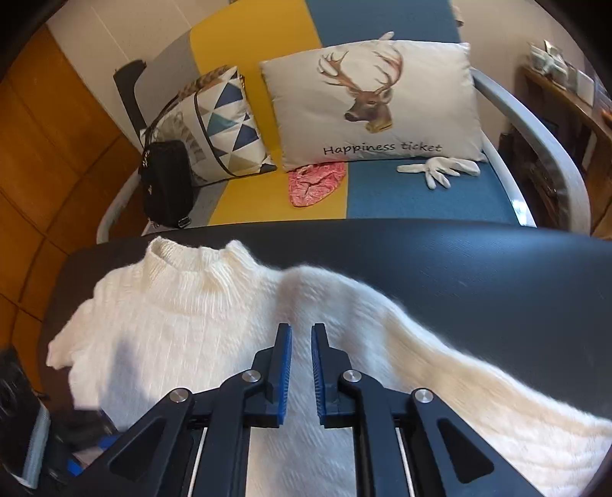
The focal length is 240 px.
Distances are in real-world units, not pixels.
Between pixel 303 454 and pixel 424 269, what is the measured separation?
15.6 centimetres

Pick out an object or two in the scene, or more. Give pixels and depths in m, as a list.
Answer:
- sofa [421,194]: 0.423 m
- white sweater [214,336]: 0.174 m
- dark table [478,275]: 0.144 m

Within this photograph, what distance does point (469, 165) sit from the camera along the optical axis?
0.394 meters

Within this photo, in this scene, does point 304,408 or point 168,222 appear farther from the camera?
point 168,222

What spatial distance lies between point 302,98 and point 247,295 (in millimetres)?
478

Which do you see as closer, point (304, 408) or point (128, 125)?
point (304, 408)

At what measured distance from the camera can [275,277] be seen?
178 millimetres

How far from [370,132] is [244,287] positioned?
450 millimetres

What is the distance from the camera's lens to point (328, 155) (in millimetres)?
516

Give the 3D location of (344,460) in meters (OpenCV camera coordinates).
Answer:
(0.026, 0.115, 0.102)

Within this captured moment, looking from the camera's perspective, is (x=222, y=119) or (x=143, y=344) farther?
(x=222, y=119)

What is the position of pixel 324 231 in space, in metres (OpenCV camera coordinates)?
(0.022, -0.032, 0.216)

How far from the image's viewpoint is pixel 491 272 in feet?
0.459

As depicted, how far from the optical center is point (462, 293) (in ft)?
0.468

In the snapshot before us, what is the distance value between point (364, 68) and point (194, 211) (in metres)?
0.626

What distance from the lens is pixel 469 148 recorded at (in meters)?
0.386

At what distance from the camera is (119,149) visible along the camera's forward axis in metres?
1.005

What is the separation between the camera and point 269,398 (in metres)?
0.070
